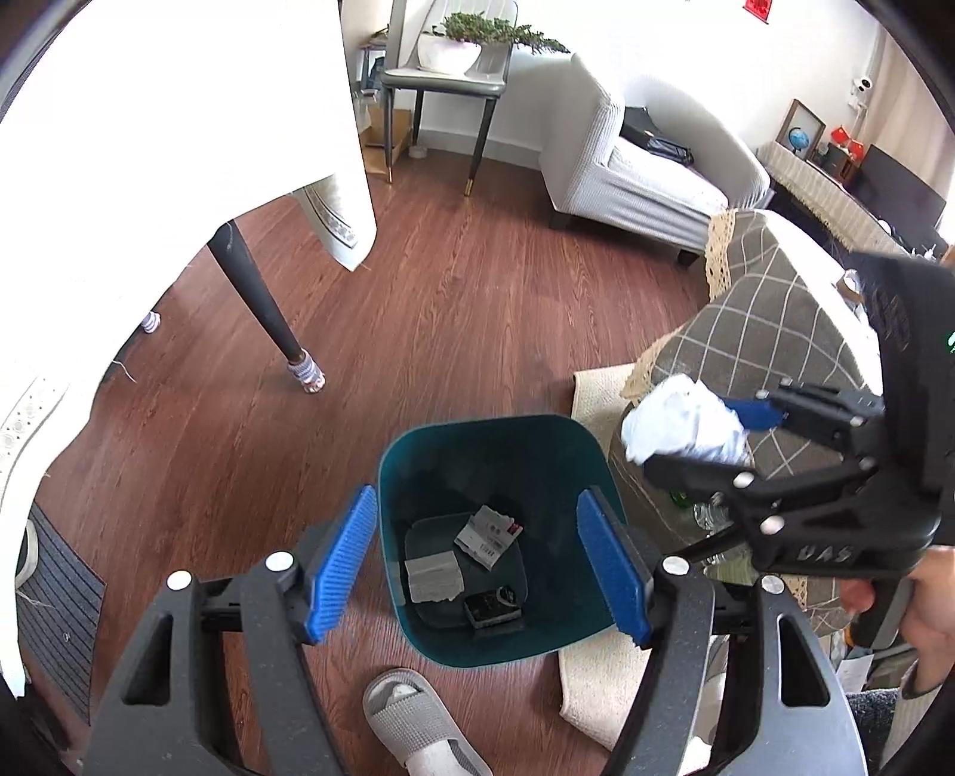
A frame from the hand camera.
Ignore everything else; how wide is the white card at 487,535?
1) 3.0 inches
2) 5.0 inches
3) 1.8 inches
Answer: 1
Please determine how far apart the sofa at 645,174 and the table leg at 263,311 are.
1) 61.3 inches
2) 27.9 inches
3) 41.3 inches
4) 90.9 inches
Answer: 3
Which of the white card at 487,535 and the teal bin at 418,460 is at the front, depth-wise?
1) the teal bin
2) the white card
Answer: 1
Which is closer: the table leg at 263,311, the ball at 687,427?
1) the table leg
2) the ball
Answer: 2
